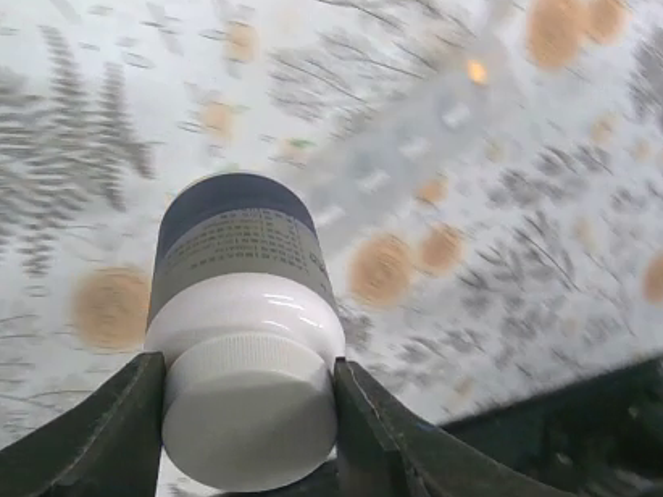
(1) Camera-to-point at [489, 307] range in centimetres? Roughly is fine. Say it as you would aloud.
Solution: forty-one centimetres
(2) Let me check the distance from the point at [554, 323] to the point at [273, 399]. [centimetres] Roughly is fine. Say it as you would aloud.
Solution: thirty-six centimetres
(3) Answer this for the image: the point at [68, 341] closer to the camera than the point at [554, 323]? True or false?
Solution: true
